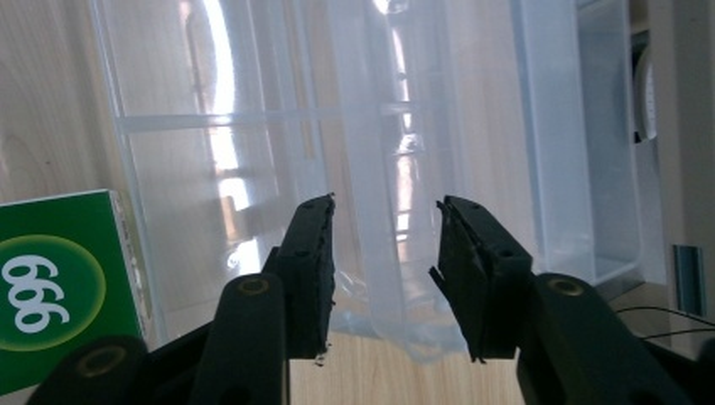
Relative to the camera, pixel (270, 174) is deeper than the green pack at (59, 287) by 5.2 in.
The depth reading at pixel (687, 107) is 40.1 in.
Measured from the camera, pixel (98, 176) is 9.5 in away.
